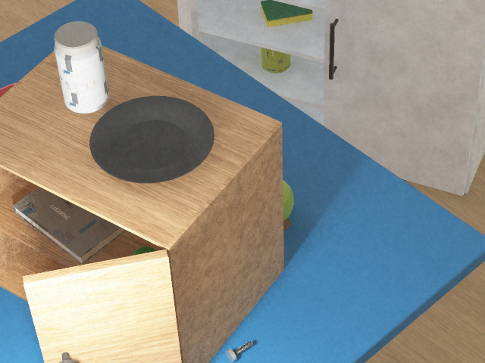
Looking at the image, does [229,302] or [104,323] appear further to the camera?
[229,302]

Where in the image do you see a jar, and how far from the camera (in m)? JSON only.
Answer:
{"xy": [81, 67], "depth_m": 1.598}

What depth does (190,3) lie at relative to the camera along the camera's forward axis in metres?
2.449

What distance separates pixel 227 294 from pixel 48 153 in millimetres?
326

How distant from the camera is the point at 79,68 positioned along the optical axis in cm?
159.9

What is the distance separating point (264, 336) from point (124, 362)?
0.251m

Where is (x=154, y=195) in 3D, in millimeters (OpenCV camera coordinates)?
(-115, 18, 1555)

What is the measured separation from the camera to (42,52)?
2.247 meters

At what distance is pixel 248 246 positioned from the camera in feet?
5.596

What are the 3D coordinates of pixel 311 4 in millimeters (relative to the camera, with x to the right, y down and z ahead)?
(159, -406, 2751)

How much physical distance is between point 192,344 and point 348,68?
1288mm

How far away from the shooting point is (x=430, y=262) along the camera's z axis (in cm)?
186.7

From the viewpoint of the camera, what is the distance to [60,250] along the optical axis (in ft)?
5.571

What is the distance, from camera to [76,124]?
1.652 meters

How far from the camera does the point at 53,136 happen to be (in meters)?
1.637

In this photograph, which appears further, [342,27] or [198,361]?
[342,27]

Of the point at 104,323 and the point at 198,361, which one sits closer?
the point at 104,323

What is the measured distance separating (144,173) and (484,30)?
48.80 inches
